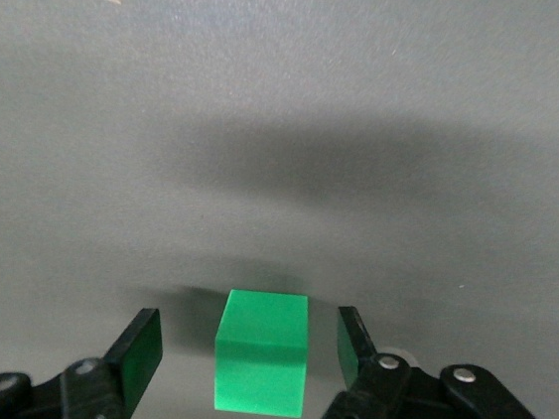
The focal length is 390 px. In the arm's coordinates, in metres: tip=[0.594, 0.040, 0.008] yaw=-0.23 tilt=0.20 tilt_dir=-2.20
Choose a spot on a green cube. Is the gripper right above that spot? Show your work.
Green cube: pixel (263, 331)
Where the gripper would land: (250, 339)
Gap right in the image ≈ 0.007 m
Gap up in the image ≈ 0.012 m
Image right, in the arm's axes = (cos(yaw), sin(yaw)) = (cos(-0.23), sin(-0.23)) = (0.974, -0.228)
Image up, in the arm's axes = (-sin(yaw), cos(yaw)) = (0.228, 0.974)
Move = gap right · image right + gap up · image up = 0.007 · (0.974, -0.228) + 0.012 · (0.228, 0.974) = (0.010, 0.010) m
Goal = tip + move = (0.594, 0.040) + (0.010, 0.010) = (0.604, 0.050) m
Distance to move = √(0.010² + 0.010²) = 0.014 m
Lined up (within 0.02 m)? 0.014 < 0.02, so yes
